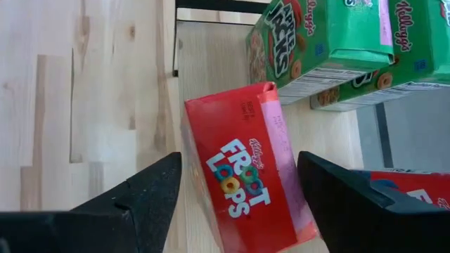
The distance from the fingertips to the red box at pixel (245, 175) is 2 centimeters.
